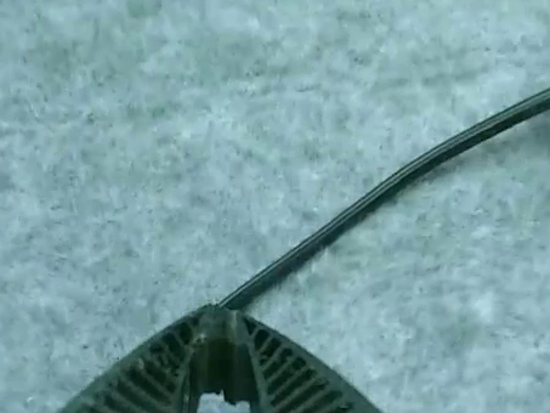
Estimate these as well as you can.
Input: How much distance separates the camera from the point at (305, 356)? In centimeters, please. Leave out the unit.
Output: 10.8
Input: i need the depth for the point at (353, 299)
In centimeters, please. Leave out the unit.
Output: 14.0
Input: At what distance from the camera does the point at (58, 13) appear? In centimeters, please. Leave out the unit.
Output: 16.7
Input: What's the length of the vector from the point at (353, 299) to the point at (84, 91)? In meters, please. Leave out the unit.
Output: 0.096
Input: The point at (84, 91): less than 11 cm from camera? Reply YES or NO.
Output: NO.
